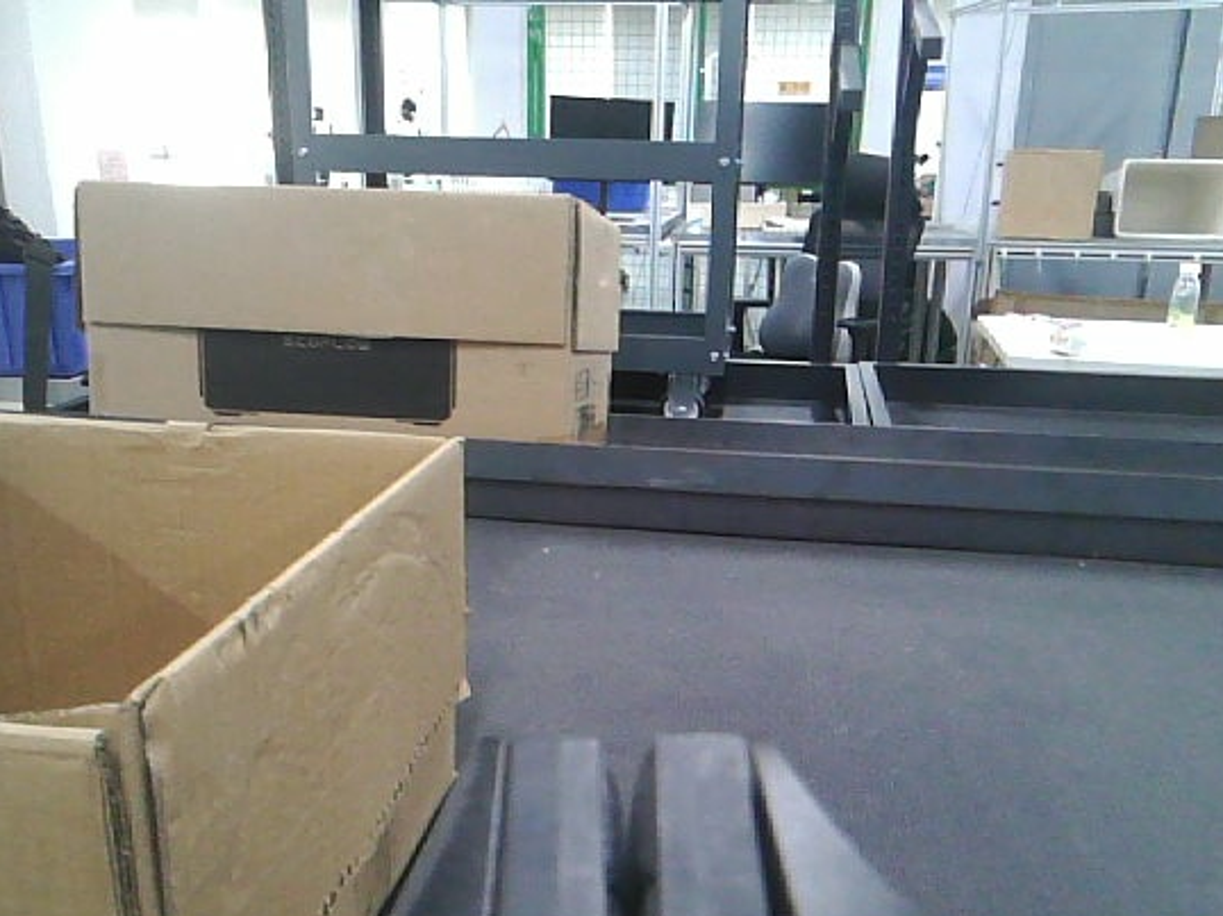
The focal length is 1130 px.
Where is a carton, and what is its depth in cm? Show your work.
Position in the image: (298, 305)
Edge pixels: (83, 301), (617, 321)
Size in the image = sqrt((617 - 83)**2 + (321 - 301)**2) = 534 px
True size ~ 58.9 cm
Depth = focal length * true size / size in the image = 1130 * 58.9 / 534 = 124.6 cm
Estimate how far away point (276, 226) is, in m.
1.172
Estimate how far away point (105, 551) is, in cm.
63.6
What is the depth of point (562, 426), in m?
1.229
